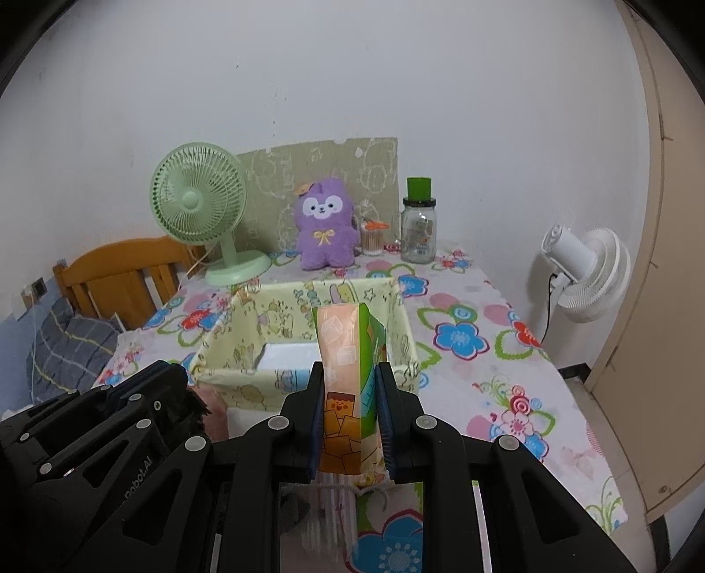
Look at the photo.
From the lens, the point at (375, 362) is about 114 mm away.
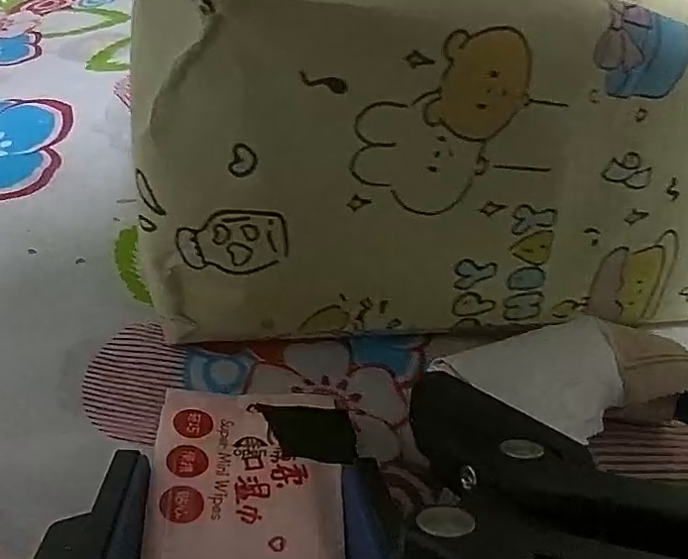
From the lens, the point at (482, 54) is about 105 mm away.
